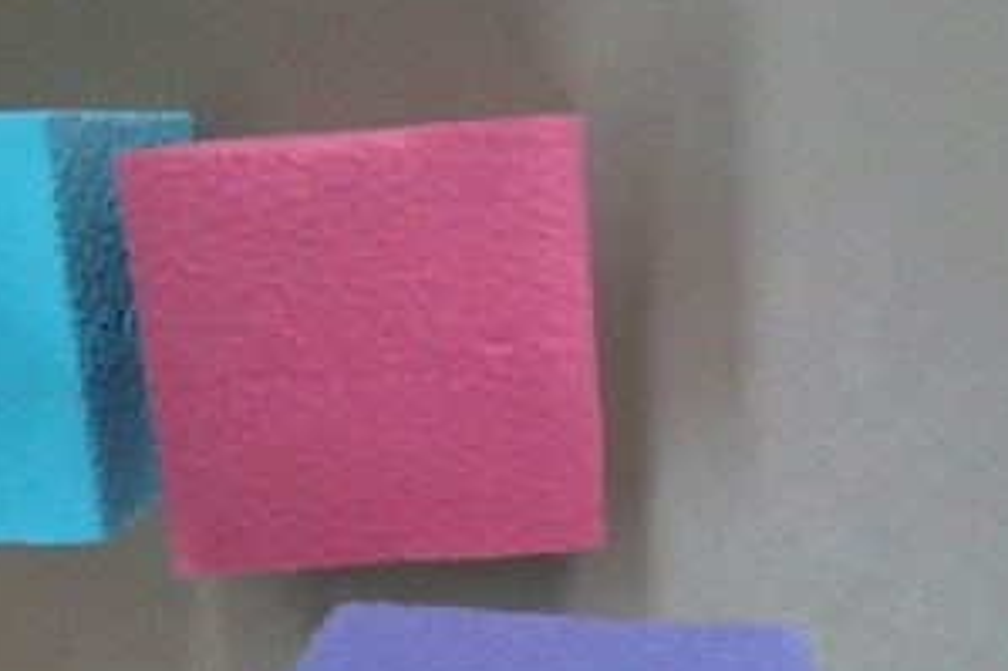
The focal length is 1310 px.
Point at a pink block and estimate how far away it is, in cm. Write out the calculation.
Pixel: (362, 301)
Edge pixels: (145, 363), (592, 331)
Apparent span = sqrt((592 - 145)^2 + (363 - 331)^2) = 448 px
Actual span: about 5.9 cm
Depth = focal length * actual span / apparent span = 1310 * 5.9 / 448 = 17.3 cm
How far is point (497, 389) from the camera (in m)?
0.174
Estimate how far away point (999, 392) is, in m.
0.236
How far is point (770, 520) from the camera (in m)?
0.242
